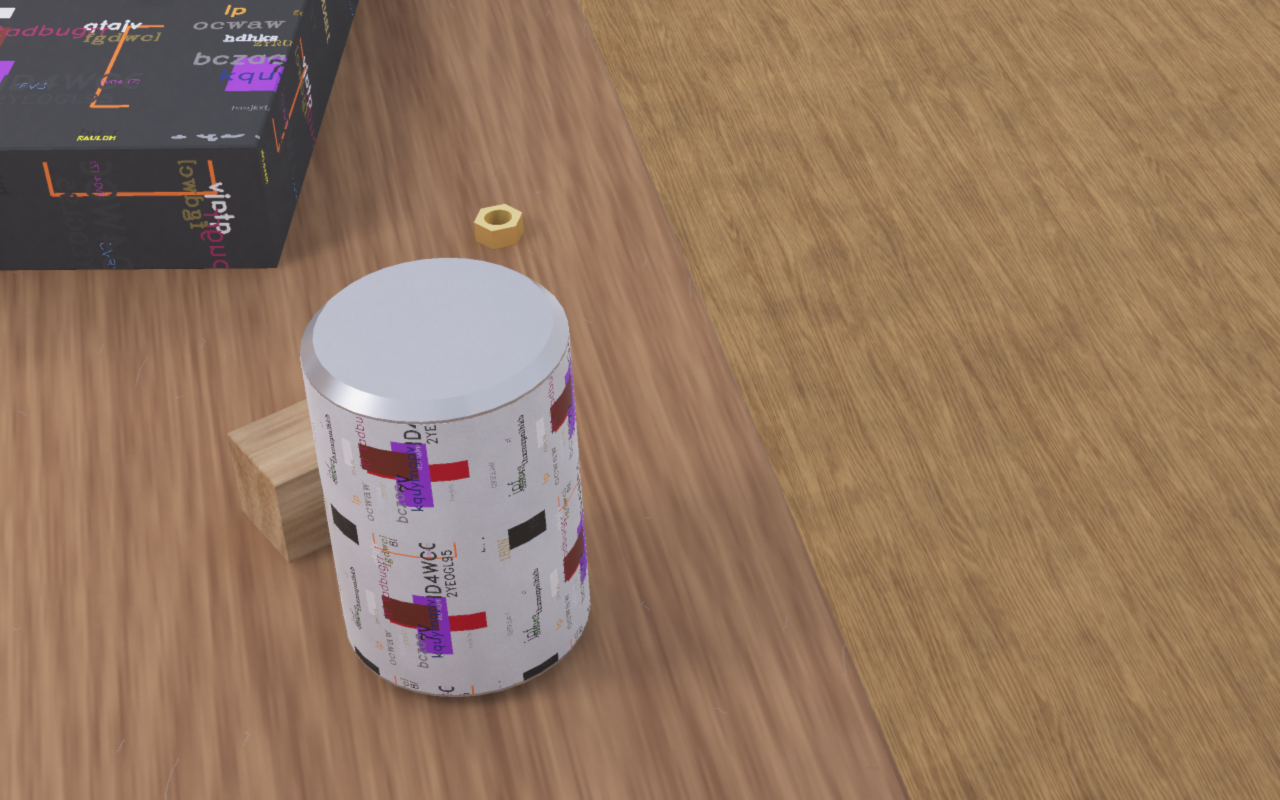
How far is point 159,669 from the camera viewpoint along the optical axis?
0.681 m

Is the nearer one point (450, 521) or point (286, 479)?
point (450, 521)

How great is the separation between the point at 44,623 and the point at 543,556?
167 millimetres

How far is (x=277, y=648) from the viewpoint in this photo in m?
0.686

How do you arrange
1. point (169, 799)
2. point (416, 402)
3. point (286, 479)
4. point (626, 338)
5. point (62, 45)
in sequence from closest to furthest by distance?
point (416, 402), point (169, 799), point (286, 479), point (626, 338), point (62, 45)

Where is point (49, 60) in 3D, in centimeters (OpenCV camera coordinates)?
(-22.5, -12.9, 86.8)

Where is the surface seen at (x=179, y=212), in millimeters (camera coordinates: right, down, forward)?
(-168, -68, 832)

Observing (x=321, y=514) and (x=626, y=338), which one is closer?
(x=321, y=514)

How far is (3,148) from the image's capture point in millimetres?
819

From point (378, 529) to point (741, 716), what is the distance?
0.119m

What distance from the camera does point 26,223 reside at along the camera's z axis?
838 mm

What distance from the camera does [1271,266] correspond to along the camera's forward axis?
2.394 meters

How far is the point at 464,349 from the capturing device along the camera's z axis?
61.6 centimetres

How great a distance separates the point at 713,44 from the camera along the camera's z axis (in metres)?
2.818

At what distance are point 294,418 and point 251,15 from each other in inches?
9.17

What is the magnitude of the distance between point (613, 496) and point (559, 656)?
0.264 ft

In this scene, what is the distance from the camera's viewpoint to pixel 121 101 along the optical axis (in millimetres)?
841

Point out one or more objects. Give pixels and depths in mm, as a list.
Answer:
- can [450, 473]: 610 mm
